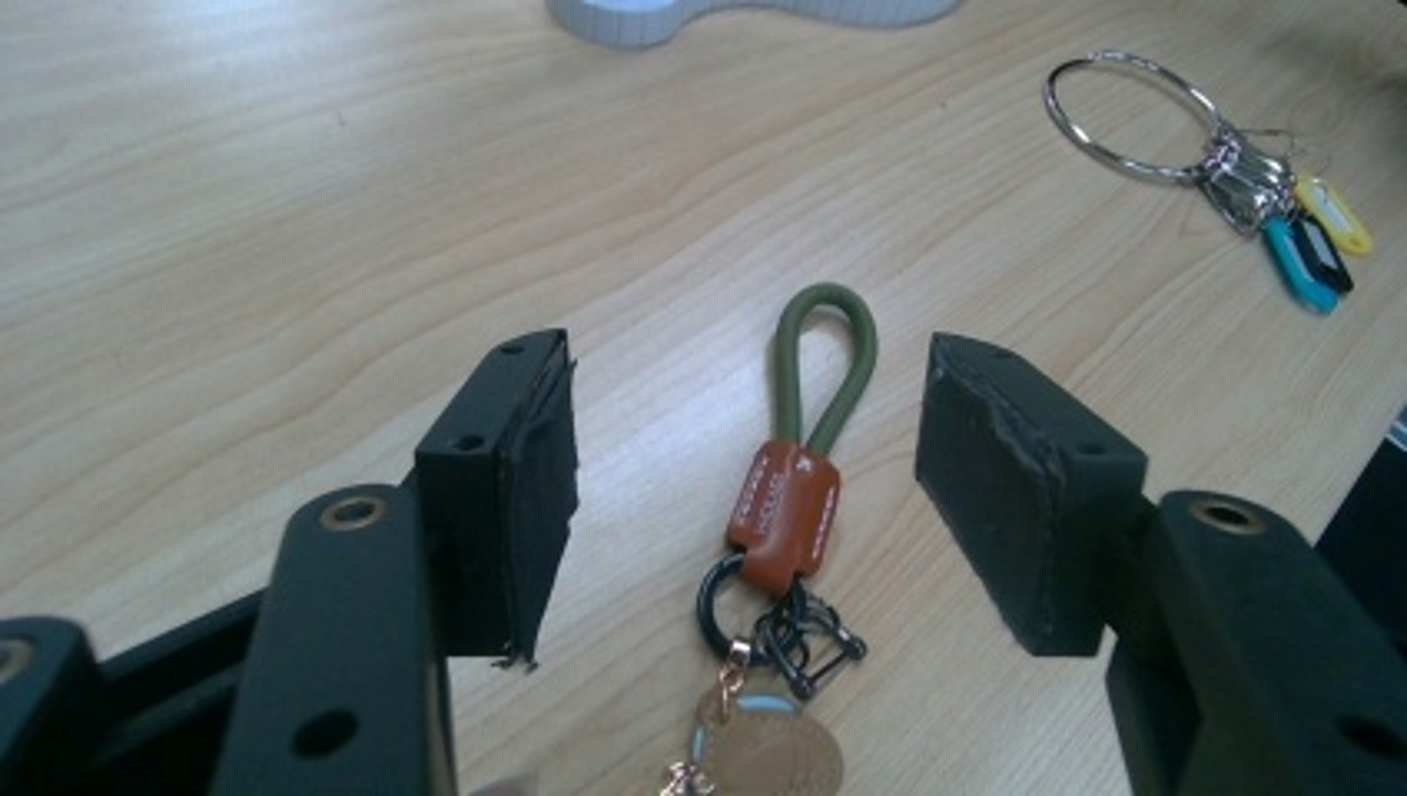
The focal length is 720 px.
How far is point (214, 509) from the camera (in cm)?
17.4
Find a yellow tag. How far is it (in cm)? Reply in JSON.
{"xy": [1315, 194], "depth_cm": 32.4}
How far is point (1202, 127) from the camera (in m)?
0.347
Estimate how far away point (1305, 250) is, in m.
0.300
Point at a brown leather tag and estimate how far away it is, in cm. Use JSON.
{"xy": [778, 525], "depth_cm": 18.6}
